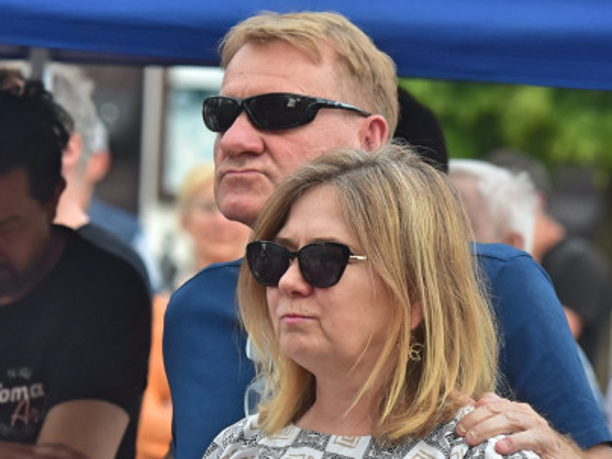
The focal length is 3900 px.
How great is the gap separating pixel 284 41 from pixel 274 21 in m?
0.09

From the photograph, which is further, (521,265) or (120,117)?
(120,117)

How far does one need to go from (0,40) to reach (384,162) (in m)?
1.64

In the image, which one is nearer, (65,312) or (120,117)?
(65,312)

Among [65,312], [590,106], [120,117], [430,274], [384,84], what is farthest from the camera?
[120,117]

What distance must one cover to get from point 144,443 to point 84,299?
3.37m

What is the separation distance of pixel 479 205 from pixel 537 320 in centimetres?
420

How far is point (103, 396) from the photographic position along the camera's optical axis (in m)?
8.30

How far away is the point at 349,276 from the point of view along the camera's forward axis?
18.1 ft

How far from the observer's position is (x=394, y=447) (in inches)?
217

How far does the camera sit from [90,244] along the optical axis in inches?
340

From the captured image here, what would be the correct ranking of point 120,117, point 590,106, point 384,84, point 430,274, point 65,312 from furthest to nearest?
point 120,117, point 590,106, point 65,312, point 384,84, point 430,274

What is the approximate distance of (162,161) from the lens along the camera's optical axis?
44.5 meters

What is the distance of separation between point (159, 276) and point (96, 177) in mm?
10223

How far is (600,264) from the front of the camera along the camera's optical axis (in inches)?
743

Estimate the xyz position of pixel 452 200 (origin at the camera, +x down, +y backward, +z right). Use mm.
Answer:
(-42, -5696, 213)

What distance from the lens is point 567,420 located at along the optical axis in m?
6.15

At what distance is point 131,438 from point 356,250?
3.00 metres

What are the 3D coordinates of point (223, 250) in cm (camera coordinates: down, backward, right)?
(7, -1296, -27)

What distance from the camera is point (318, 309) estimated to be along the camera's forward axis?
554 cm

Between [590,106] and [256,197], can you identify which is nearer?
[256,197]

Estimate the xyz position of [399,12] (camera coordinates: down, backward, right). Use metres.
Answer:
(-0.39, -7.13, 0.17)

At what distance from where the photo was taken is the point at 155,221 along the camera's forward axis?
45.5 meters
